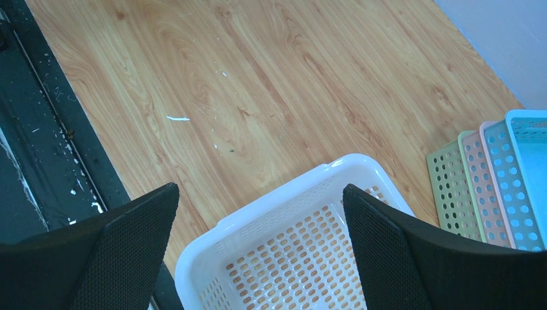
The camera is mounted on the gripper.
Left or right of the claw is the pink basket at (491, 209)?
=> Right
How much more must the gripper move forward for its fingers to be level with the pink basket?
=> About 9.2 centimeters
